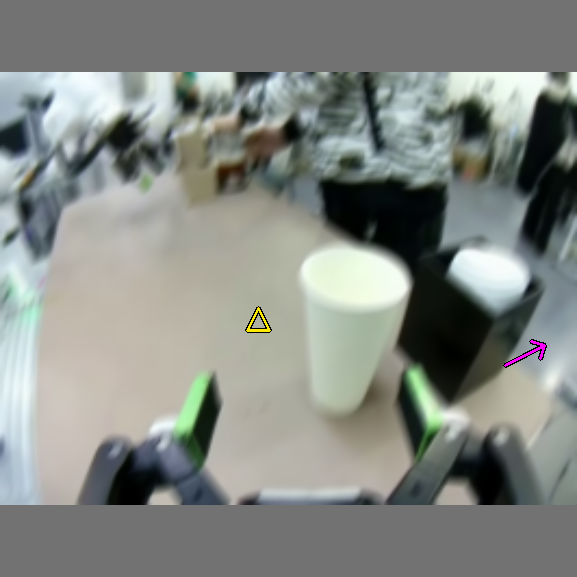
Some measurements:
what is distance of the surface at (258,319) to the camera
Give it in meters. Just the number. 0.461
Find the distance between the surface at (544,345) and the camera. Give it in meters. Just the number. 1.528
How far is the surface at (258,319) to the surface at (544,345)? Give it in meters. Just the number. 1.927
